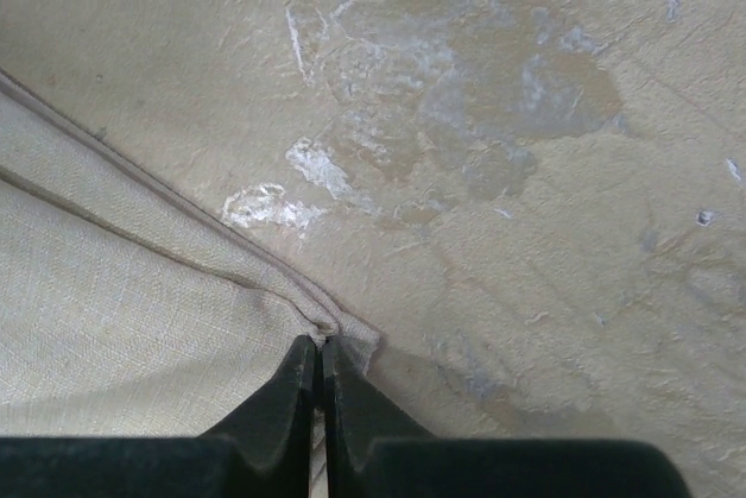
From the fingertips, the distance to the cloth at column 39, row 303 comes to 4.2 inches.
